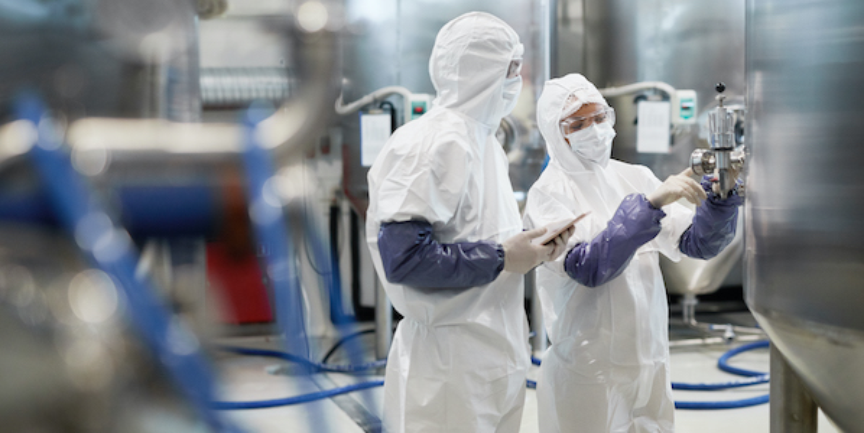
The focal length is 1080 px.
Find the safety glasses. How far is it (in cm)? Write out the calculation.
Position in the image: (587, 120)
Edges: (561, 127), (614, 113)
Size in pixels = sqrt((614 - 561)^2 + (127 - 113)^2) = 55 px
Real size: about 18.2 cm
Distance = focal length * real size / size in pixels = 1080 * 18.2 / 55 = 357.4 cm
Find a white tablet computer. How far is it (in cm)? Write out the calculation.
Position in the image: (556, 230)
Edges: (532, 243), (590, 211)
Size in pixels = sqrt((590 - 532)^2 + (243 - 211)^2) = 66 px
Real size: about 18.7 cm
Distance = focal length * real size / size in pixels = 1080 * 18.7 / 66 = 306.0 cm
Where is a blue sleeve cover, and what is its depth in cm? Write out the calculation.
Position in the image: (435, 257)
Edges: (379, 247), (503, 269)
Size in pixels = sqrt((503 - 379)^2 + (269 - 247)^2) = 126 px
Real size: about 34.3 cm
Distance = focal length * real size / size in pixels = 1080 * 34.3 / 126 = 294.0 cm
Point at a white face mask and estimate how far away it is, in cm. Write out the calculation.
Position in the image: (593, 142)
Edges: (571, 146), (614, 136)
Size in pixels = sqrt((614 - 571)^2 + (146 - 136)^2) = 44 px
Real size: about 14.5 cm
Distance = focal length * real size / size in pixels = 1080 * 14.5 / 44 = 355.9 cm
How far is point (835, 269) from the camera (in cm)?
272.5
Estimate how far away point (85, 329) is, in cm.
194.9
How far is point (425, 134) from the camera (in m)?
3.054
